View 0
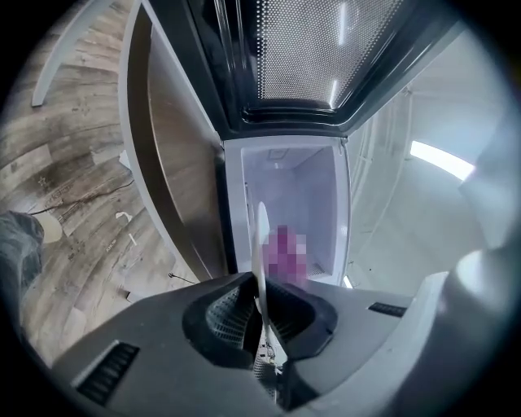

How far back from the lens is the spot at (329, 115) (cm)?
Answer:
approximately 14.5 centimeters
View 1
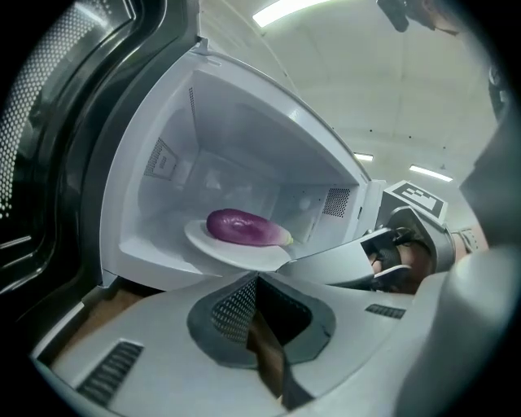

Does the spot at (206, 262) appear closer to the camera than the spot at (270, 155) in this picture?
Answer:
yes
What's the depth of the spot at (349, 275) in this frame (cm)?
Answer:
approximately 6.6 centimeters
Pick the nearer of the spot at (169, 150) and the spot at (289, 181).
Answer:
the spot at (169, 150)
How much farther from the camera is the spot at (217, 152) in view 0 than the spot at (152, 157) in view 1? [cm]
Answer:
7.3 centimeters
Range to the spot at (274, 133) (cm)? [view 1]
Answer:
approximately 15.0 centimeters
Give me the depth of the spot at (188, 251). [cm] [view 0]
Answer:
approximately 12.1 centimeters
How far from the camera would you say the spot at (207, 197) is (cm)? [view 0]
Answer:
approximately 16.5 centimeters
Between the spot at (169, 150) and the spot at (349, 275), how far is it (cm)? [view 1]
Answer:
approximately 27.9 centimeters
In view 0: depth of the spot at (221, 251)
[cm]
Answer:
approximately 19.9 centimeters
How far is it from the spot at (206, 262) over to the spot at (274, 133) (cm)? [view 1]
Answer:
approximately 17.7 centimeters
